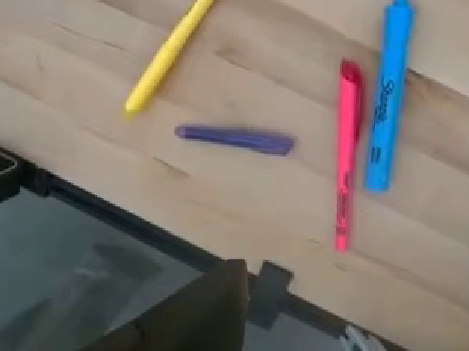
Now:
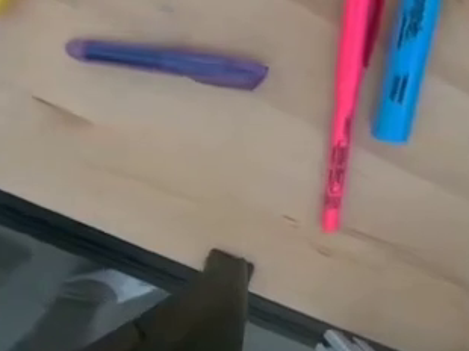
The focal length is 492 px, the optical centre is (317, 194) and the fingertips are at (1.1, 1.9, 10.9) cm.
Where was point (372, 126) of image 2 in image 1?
[364, 180]
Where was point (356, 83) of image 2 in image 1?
[351, 151]
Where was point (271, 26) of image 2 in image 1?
[296, 116]
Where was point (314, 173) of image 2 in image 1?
[329, 211]
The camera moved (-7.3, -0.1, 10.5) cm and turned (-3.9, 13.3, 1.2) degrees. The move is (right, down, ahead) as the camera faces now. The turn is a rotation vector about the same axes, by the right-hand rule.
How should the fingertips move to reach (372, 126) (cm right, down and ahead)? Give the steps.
In image 1: (364, 180)
Lens distortion: small
Corrected for the turn = (364, 180) rotated by (3.9, -13.3, -1.2) degrees = (248, 146)
Disparity in x = 248 - 372 = -124 px
Pixels from centre = 248 - 317 = -69 px
Depth = (focal length * move right - pixels from centre * move ahead) / disparity = (492 * (-7.3) - (-69) * 10.5) / (-124) = (-3591.6 - (-724.5)) / (-124) = -2867.1 / (-124) = 23.1 cm
Right of the camera = (x - centre x) * depth / focal length = (372 - 317) * 23.1 / 492 = 2.6 cm
Down from the camera = (y - centre y) * depth / focal length = (126 - 194) * 23.1 / 492 = -3.2 cm
From the fingertips = (right, down, depth) - fingertips = (2.6, -3.2, 23.1) - (1.1, 1.9, 10.9) = (1.5, -5.1, 12.2) cm
Would closing now pinch that exact spot? no
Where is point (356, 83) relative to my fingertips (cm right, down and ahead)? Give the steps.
In image 1: (351, 151)
Lens distortion: small
Corrected for the turn = (351, 151) rotated by (3.9, -13.3, -1.2) degrees = (234, 117)
Disparity in x = 234 - 356 = -122 px
Pixels from centre = 234 - 317 = -83 px
Depth = (focal length * move right - pixels from centre * move ahead) / disparity = (492 * (-7.3) - (-83) * 10.5) / (-122) = (-3591.6 - (-871.5)) / (-122) = -2720.1 / (-122) = 22.3 cm
Right of the camera = (x - centre x) * depth / focal length = (356 - 317) * 22.3 / 492 = 1.8 cm
Down from the camera = (y - centre y) * depth / focal length = (83 - 194) * 22.3 / 492 = -5.0 cm
From the fingertips = (right, down, depth) - fingertips = (1.8, -5.0, 22.3) - (1.1, 1.9, 10.9) = (0.7, -6.9, 11.4) cm
Would closing now pinch that exact spot? no
